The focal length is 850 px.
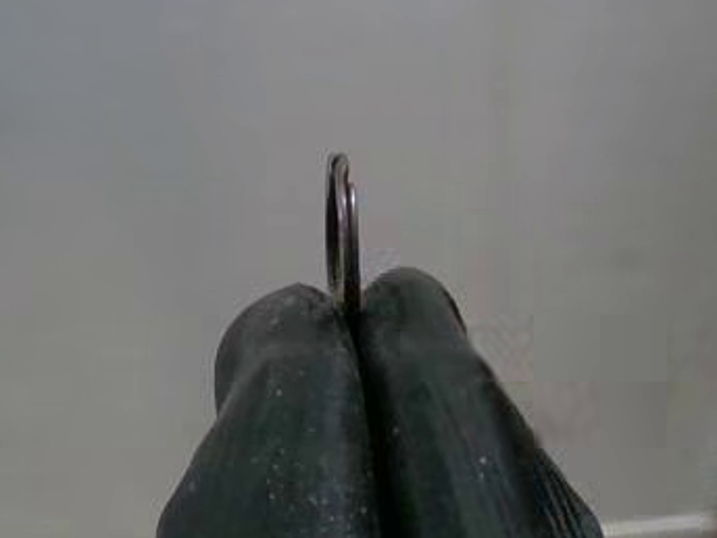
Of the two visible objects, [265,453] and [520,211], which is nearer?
[265,453]

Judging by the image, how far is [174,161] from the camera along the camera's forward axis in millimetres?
760

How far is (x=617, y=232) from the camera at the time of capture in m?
0.849

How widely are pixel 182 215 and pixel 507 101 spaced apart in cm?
31.5

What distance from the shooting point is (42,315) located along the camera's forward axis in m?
0.796

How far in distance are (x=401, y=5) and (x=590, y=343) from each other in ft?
1.315

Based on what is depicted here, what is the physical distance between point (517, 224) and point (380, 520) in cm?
78.1

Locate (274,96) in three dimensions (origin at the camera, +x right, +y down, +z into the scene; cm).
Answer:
(-7.7, -15.4, 74.9)

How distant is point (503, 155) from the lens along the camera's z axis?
2.620 feet

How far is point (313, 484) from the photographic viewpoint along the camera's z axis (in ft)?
0.199

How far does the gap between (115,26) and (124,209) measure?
0.542 feet

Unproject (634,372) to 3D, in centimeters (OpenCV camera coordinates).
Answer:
(28.7, 10.8, 92.7)

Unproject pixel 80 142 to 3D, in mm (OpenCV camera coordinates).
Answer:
(-255, -116, 746)

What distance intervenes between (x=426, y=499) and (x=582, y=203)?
798 millimetres

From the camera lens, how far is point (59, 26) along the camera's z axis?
71.6cm

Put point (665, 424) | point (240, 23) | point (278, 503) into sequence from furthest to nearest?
point (665, 424), point (240, 23), point (278, 503)

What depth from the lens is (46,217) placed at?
76.2cm

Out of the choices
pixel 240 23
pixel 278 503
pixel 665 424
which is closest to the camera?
pixel 278 503

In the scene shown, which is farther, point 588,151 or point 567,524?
point 588,151

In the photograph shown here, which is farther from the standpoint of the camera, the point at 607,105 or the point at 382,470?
the point at 607,105

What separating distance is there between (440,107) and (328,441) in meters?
0.730

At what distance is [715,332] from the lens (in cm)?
91.7

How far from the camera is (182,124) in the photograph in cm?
75.0
